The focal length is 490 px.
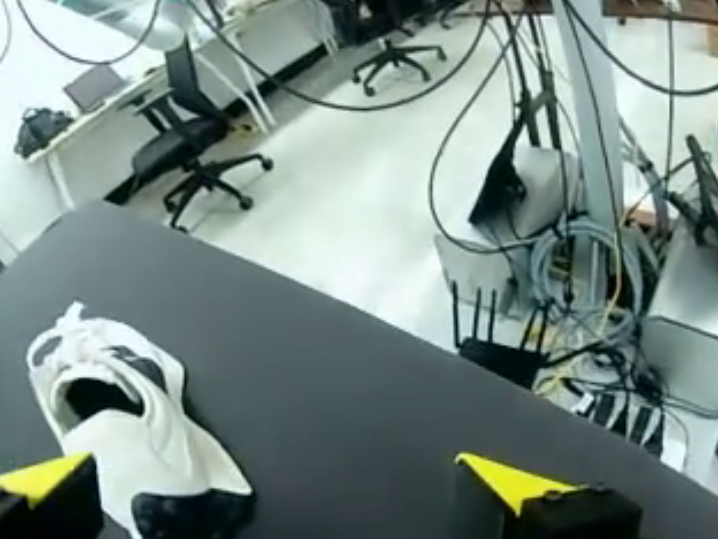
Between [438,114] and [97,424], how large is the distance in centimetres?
249.5

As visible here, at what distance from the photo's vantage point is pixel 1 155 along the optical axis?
247.2 centimetres

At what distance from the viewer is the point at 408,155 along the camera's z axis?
222.7 centimetres

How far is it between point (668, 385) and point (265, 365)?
85.1cm

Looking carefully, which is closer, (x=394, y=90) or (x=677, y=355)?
(x=677, y=355)

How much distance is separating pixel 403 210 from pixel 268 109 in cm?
183.1

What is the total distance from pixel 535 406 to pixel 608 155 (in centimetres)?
77.1

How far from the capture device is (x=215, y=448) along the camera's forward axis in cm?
31.6

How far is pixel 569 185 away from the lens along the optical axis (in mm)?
1204

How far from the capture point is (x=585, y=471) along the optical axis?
236 millimetres

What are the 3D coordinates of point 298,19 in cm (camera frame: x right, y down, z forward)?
(-43.5, -212.0, 371.1)

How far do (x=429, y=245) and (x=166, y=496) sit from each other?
4.937ft

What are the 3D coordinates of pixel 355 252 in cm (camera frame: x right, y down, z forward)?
(-1.2, -6.3, 178.3)

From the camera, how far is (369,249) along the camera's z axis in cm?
177.2

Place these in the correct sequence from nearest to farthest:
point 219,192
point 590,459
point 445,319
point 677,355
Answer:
point 590,459, point 677,355, point 445,319, point 219,192

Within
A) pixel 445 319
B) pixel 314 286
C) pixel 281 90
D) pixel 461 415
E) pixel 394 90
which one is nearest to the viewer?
pixel 461 415

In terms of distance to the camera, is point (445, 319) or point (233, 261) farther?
point (445, 319)

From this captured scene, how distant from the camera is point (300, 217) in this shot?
2118 mm

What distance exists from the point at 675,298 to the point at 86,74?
10.777 ft

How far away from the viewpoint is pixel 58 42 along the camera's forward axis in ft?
8.34

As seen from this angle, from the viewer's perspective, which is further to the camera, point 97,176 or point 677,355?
point 97,176

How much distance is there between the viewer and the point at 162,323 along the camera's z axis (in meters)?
0.48

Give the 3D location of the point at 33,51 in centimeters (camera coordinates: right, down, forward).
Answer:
(-206.2, -149.8, 243.7)
